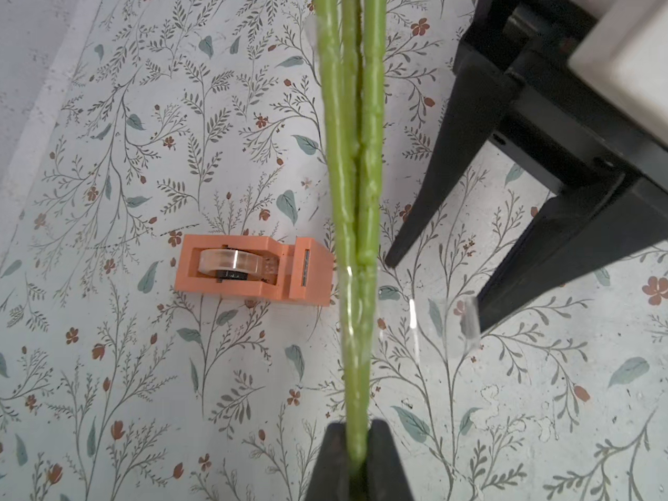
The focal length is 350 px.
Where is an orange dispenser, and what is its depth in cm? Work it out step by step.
Position in the image: (255, 268)
Edge pixels: (252, 299), (257, 236)
Size in the image = √((257 - 252)² + (299 - 236)²) = 63 px
Actual size ≈ 4.6 cm
Distance from the camera = focal length · actual size / size in the image = 350 · 4.6 / 63 = 25.6 cm
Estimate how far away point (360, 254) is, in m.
0.08
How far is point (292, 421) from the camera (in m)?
0.29
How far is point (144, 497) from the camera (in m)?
0.31
